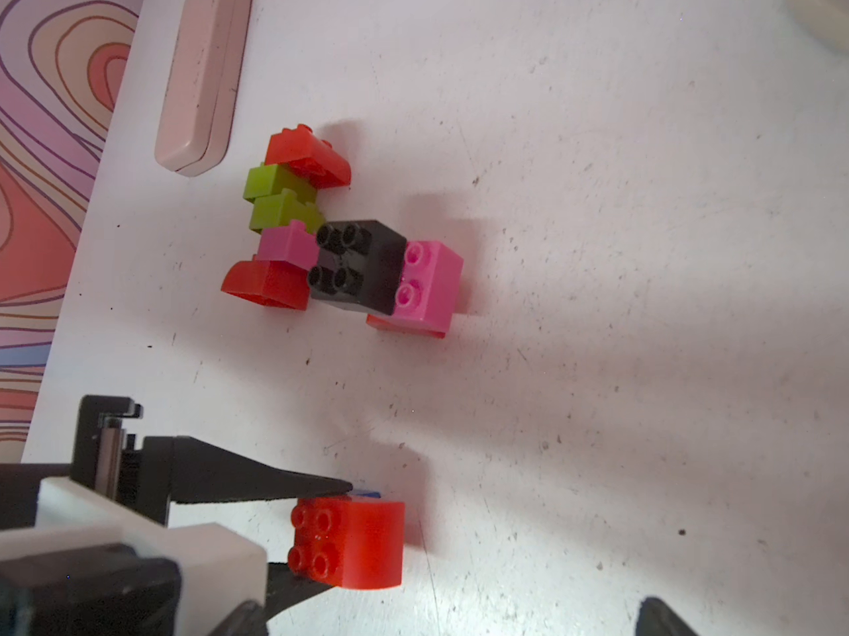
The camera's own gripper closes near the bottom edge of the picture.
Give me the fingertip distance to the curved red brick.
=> 10.1 cm.
